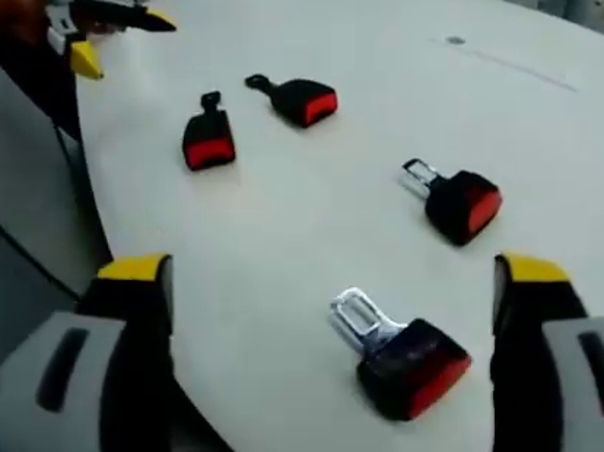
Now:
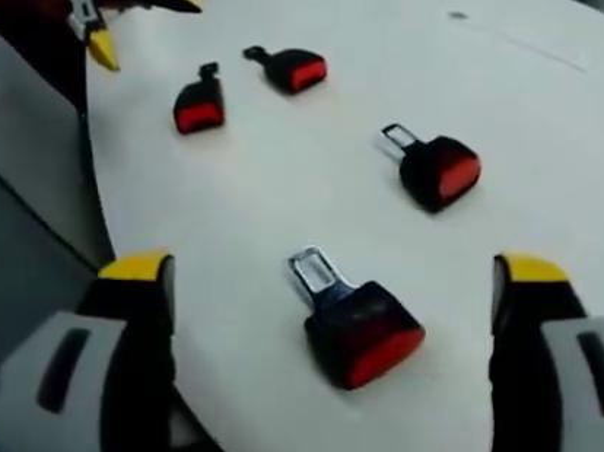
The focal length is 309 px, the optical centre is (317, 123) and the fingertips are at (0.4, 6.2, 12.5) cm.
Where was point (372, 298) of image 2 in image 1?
[425, 336]
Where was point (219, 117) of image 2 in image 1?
[231, 153]
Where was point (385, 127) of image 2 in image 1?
[406, 163]
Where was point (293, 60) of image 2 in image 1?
[303, 91]
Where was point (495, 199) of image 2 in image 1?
[513, 226]
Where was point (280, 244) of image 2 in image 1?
[313, 285]
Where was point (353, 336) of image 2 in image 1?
[410, 375]
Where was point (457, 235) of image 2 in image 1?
[483, 266]
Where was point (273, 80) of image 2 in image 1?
[281, 112]
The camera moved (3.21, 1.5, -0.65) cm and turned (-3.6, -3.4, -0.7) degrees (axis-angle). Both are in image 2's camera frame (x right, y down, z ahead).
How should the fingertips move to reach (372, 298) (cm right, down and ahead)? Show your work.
In image 1: (425, 336)
Lens distortion: too large to triangulate
Depth ≈ 13.2 cm
Right of the camera ≈ 2.7 cm
Down from the camera ≈ 8.5 cm
Offset = (right, down, depth) - fingertips = (2.7, 8.5, 13.2) - (0.4, 6.2, 12.5) = (2.3, 2.3, 0.7) cm
Between the fingers? no
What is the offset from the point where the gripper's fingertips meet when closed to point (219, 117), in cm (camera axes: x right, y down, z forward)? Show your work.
In image 1: (231, 153)
Lens distortion: small
Without the rotation = (231, 153) rotated by (3.6, 3.4, 0.7) degrees = (251, 132)
Parallax in x = 251 - 219 = 32 px
Pixels from centre = 251 - 317 = -66 px
Depth = (focal length * move right - pixels from centre * move ahead) / parallax = (309 * 3.21 - (-66) * (-0.65)) / 32 = (991.89 - 42.9) / 32 = 948.99 / 32 = 29.7 cm
Right of the camera ≈ -9.7 cm
Down from the camera ≈ -0.6 cm
Offset = (right, down, depth) - fingertips = (-9.7, -0.6, 29.7) - (0.4, 6.2, 12.5) = (-10.1, -6.8, 17.2) cm
Between the fingers? no
